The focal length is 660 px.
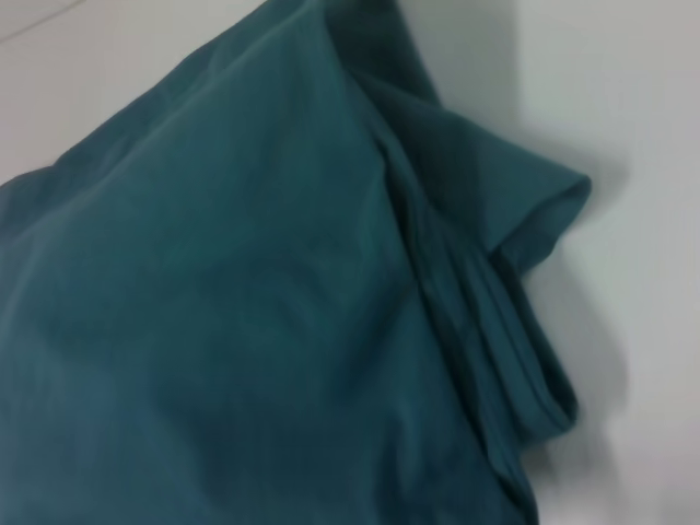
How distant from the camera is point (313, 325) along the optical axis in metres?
0.219

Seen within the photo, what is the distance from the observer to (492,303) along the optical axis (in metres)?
0.215

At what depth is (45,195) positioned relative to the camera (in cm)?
35.2

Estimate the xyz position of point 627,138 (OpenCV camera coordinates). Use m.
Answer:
(0.093, -0.043, 0.230)

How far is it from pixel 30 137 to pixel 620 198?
1.148 ft

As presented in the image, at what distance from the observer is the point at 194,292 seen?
24.2cm

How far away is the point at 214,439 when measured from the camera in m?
0.223

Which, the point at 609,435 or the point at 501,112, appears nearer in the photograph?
the point at 609,435

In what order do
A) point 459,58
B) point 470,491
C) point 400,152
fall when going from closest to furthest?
point 470,491, point 400,152, point 459,58

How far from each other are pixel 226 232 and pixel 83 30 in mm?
244

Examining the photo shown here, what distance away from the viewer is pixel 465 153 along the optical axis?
0.234 metres

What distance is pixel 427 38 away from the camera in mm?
279

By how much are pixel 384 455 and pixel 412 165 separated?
0.326 feet

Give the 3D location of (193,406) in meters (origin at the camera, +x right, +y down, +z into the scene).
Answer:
(-0.056, 0.049, 0.229)

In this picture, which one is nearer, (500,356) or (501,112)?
(500,356)

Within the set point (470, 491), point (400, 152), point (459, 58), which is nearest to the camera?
point (470, 491)

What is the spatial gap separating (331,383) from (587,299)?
0.091 m

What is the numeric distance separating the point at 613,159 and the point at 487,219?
49 millimetres

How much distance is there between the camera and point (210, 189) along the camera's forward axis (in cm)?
24.4

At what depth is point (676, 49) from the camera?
22.8 cm

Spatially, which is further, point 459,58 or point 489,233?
point 459,58

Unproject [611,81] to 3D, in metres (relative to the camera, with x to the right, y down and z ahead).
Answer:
(0.090, -0.065, 0.236)

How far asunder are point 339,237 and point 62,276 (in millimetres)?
123
